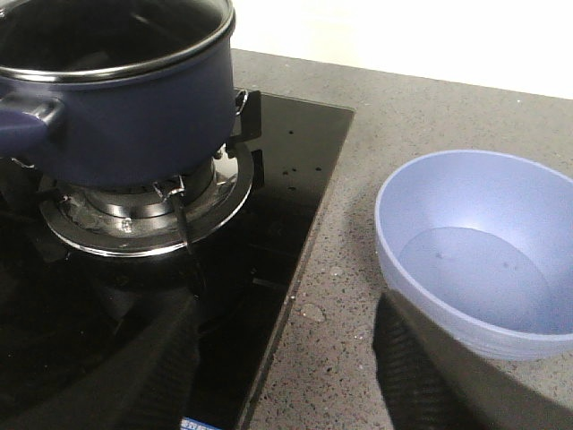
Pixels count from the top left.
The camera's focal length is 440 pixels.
Q1. Camera distance of point <6, 291>?
A. 14.8 centimeters B. 31.0 centimeters C. 3.4 centimeters D. 7.1 centimeters
A1. B.

Q2. Can you estimate how far point <539, 238> is from point <261, 272>?
A. 19.7 centimeters B. 42.6 centimeters
A2. A.

Q3. Tell me the distance from the viewpoint to point <261, 272>.
A. 85.4 centimeters B. 32.3 centimeters C. 52.5 centimeters D. 19.8 centimeters
A3. B.

Q4. What's the distance from my viewpoint to point <542, 97>?
A. 80.2 centimeters B. 50.6 centimeters C. 201.2 centimeters D. 127.0 centimeters
A4. B.

Q5. Depth estimate for point <200, 88>, please.
A. 51.8 centimeters B. 14.6 centimeters C. 27.5 centimeters
A5. C.

